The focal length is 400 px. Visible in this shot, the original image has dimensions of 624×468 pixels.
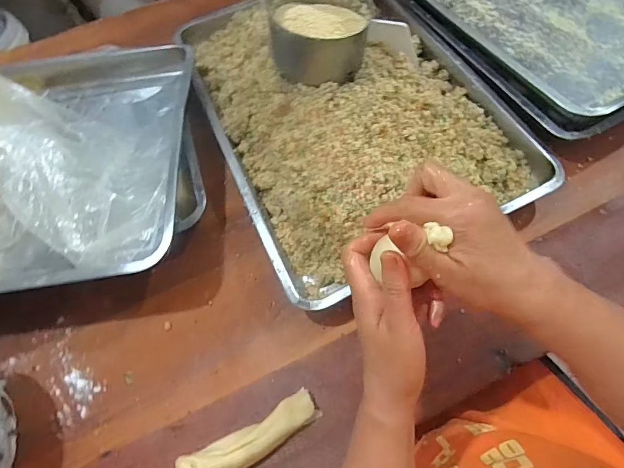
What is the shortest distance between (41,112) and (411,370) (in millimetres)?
562

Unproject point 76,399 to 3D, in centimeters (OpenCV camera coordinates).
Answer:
(-27.6, 19.4, 50.2)

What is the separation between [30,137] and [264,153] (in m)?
0.287

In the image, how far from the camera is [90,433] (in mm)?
483

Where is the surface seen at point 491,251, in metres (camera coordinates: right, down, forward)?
(0.125, 0.012, 0.268)

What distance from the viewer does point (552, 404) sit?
1.509 feet

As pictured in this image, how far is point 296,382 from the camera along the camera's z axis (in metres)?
0.496

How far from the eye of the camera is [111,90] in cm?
67.0

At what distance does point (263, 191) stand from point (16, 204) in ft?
0.949

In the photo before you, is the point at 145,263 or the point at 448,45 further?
the point at 448,45

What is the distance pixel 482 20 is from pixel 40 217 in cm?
72.0

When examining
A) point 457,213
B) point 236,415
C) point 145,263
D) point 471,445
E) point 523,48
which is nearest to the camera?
point 457,213

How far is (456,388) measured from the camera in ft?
1.450

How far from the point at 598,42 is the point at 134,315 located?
810 mm

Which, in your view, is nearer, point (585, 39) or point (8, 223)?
point (8, 223)

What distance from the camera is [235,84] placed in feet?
2.043

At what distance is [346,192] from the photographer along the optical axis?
50.5 centimetres

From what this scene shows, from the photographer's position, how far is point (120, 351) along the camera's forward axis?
529 mm

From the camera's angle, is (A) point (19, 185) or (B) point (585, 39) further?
(B) point (585, 39)

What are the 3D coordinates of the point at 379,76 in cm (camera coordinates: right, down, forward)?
(9.4, -21.9, 53.4)

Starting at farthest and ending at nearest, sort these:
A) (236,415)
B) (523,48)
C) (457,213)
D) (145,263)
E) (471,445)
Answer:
(523,48), (236,415), (145,263), (471,445), (457,213)

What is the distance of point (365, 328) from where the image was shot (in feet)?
0.996

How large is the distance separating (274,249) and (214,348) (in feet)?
0.478
